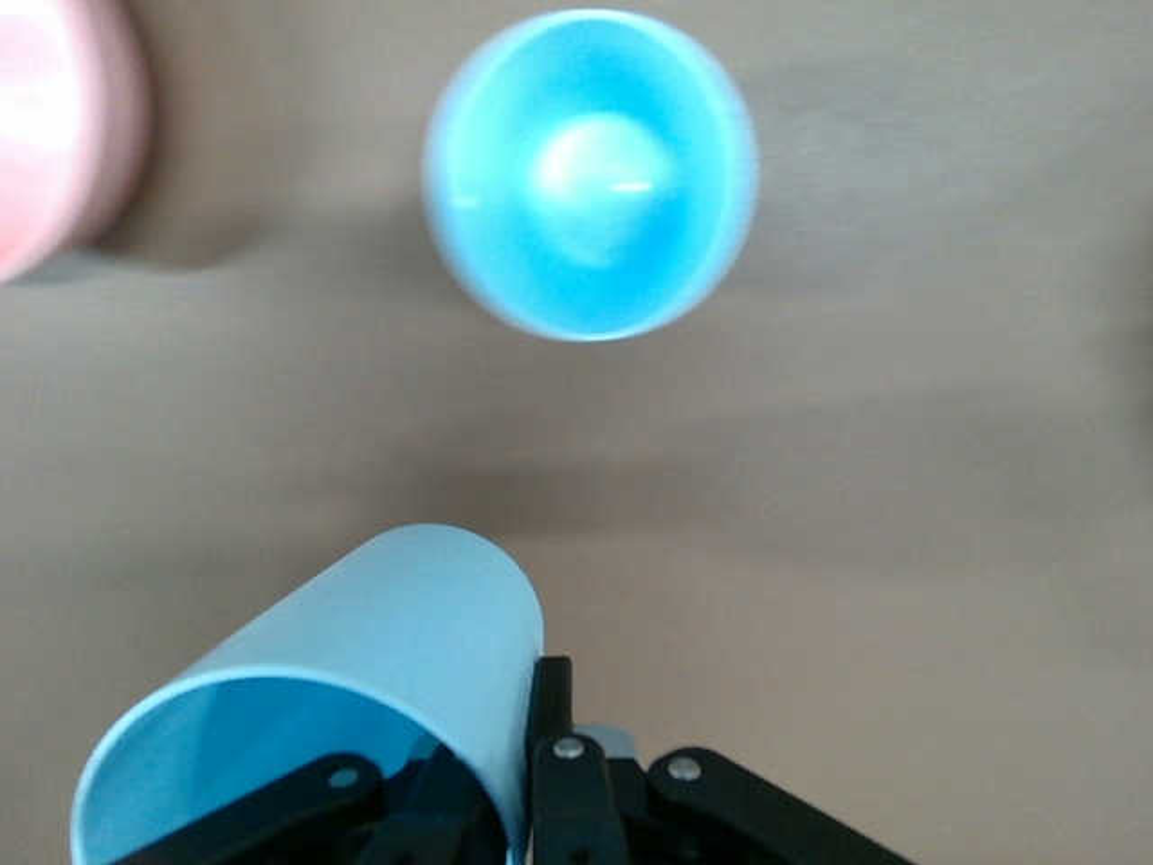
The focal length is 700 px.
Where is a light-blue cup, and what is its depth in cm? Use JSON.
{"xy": [590, 148], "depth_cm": 24.4}
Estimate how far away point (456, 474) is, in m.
0.292
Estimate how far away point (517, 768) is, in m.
0.122
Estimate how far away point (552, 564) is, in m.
0.300
